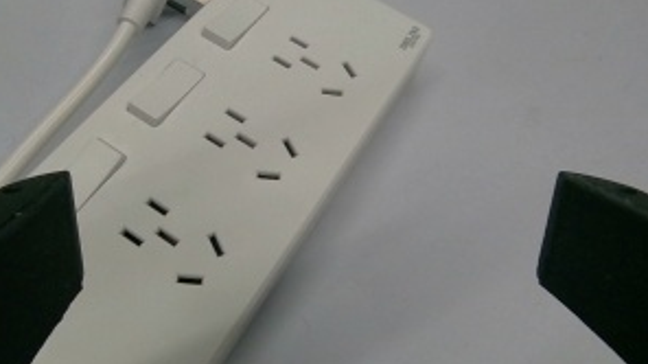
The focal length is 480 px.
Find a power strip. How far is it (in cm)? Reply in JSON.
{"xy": [209, 156], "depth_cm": 16.3}
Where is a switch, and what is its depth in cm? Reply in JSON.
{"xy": [228, 27], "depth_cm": 18.5}
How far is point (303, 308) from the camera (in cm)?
16.9
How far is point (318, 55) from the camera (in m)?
0.185
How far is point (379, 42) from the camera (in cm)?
19.0
